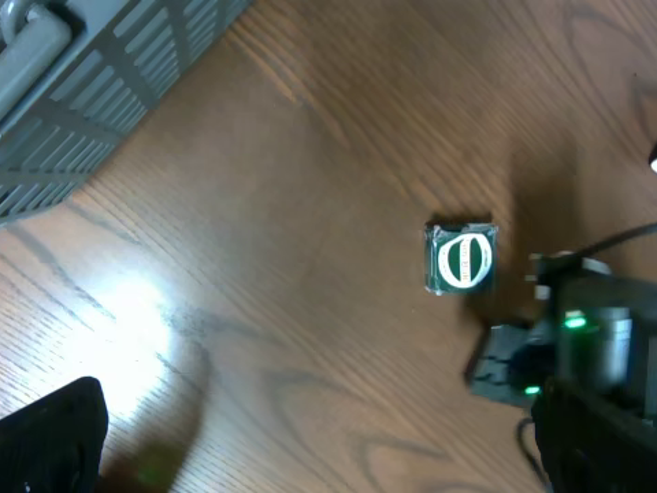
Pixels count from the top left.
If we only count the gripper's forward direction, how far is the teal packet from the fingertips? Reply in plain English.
In the pointing direction, the distance still to close between the jaws and the teal packet is 0.30 m.
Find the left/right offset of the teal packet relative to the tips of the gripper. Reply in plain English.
Centering the tool tip on the teal packet calls for a sideways translation of 0.13 m right.
